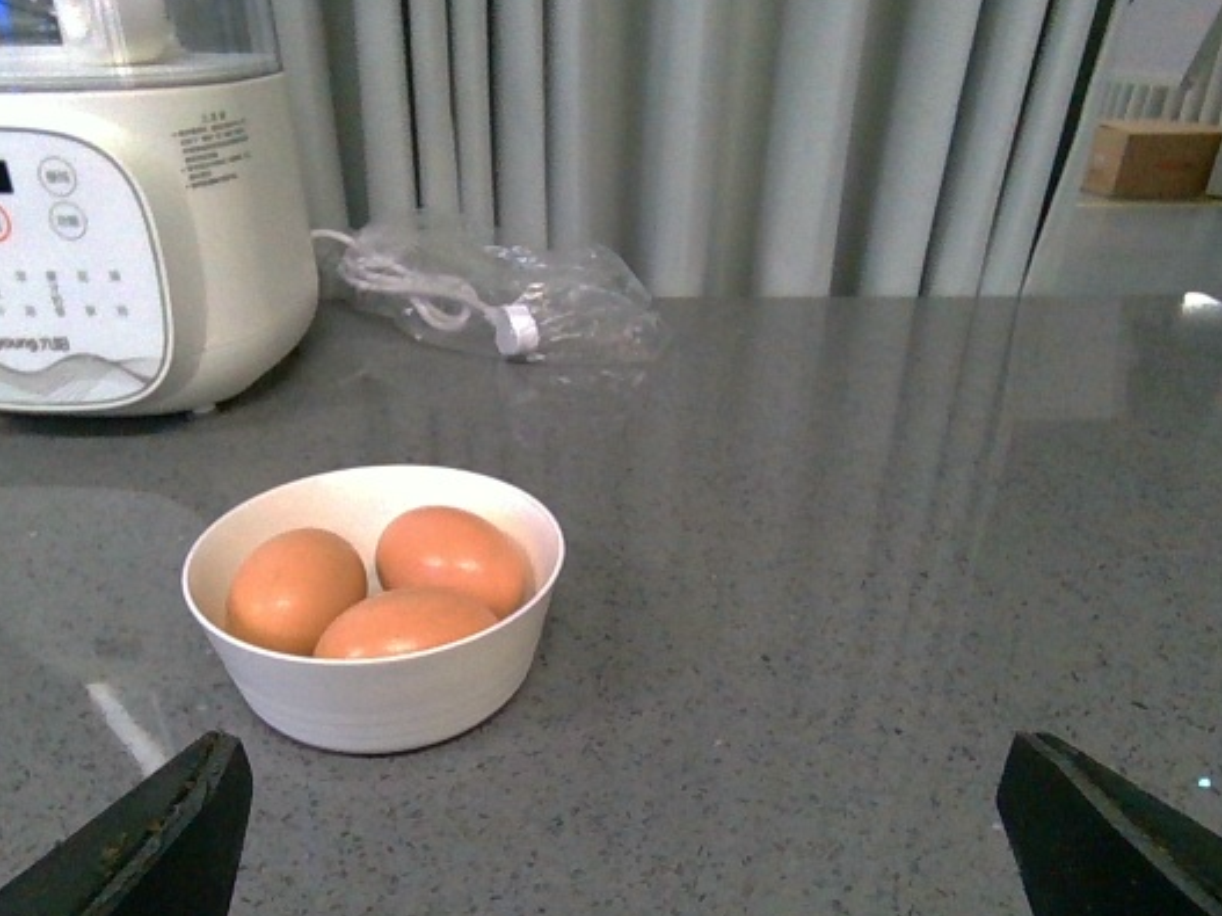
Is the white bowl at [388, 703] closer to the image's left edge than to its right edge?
Yes
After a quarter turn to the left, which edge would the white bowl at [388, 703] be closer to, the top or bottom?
Bottom
